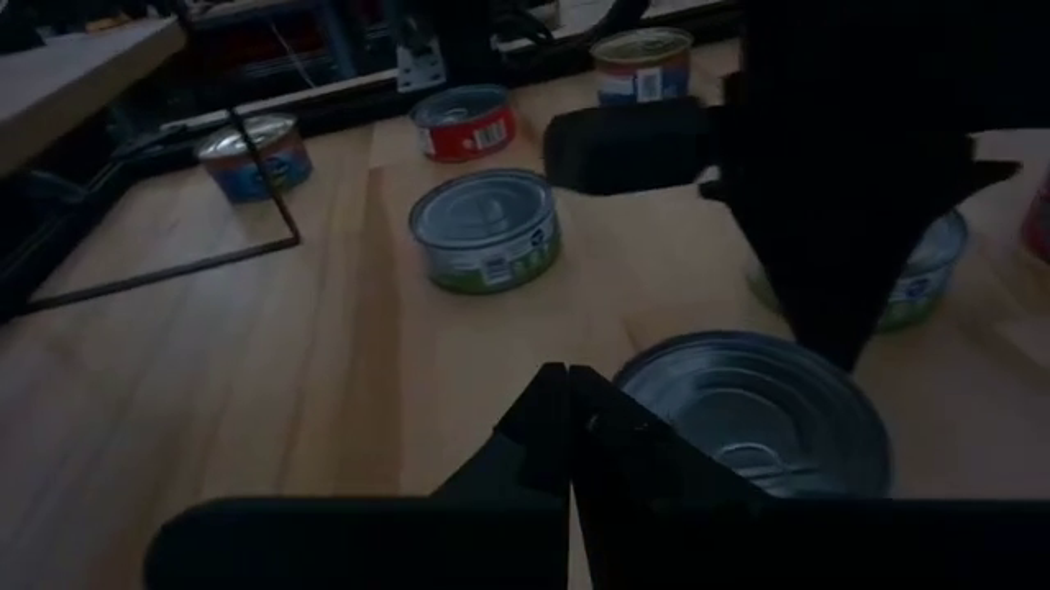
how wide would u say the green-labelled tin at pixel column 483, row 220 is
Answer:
0.072 metres
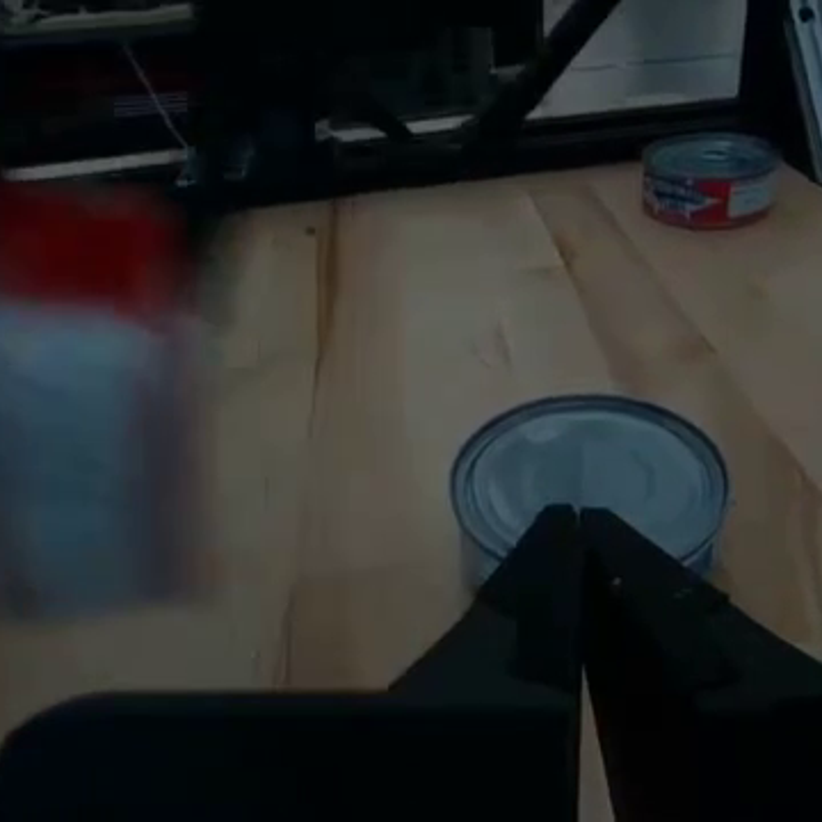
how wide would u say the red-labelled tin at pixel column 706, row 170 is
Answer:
0.076 metres
